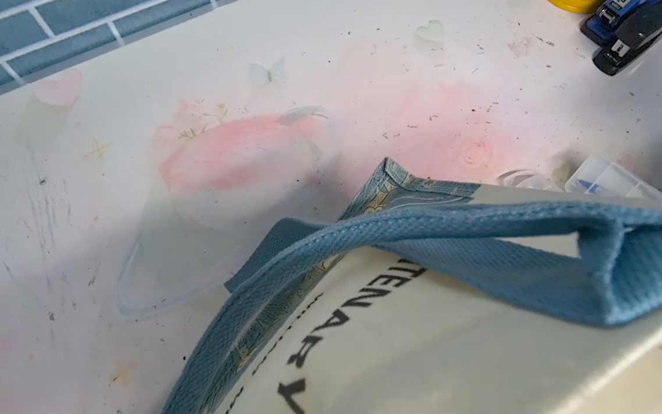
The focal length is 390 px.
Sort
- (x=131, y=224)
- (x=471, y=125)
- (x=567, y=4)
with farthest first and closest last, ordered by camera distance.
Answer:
(x=567, y=4) > (x=471, y=125) > (x=131, y=224)

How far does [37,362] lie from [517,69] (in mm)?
551

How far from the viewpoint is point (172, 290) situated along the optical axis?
0.352 m

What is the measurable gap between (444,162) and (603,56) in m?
0.223

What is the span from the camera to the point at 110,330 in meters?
0.337

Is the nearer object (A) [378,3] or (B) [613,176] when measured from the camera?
(B) [613,176]

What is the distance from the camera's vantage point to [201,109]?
0.435m

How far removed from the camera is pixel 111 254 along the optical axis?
1.203 feet

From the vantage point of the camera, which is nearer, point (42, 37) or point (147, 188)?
point (147, 188)

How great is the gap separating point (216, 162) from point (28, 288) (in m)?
0.199

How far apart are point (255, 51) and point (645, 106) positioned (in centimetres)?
43.9

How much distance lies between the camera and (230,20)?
48.7 centimetres

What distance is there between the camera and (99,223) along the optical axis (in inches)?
14.95

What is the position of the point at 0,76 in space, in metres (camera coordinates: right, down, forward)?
(-0.379, -0.138, 0.463)

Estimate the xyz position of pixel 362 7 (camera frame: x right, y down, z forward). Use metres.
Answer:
(0.039, -0.225, 0.496)

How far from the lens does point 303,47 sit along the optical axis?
47.2 cm

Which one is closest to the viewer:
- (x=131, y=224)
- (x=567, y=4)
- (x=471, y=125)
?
(x=131, y=224)

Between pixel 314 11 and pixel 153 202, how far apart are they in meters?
0.287

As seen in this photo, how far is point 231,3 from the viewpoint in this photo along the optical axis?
1.664ft

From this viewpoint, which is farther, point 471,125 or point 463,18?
point 463,18

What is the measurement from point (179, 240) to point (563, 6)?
1.658 ft

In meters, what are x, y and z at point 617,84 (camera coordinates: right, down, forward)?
(0.321, -0.126, 0.446)

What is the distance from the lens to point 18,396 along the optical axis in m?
0.315
